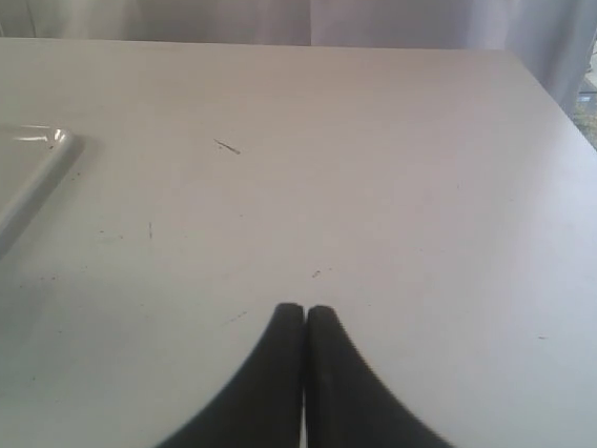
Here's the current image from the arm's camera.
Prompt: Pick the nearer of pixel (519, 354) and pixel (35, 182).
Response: pixel (519, 354)

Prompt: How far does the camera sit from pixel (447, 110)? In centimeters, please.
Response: 53.1

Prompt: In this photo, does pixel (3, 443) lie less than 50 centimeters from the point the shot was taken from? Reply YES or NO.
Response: YES

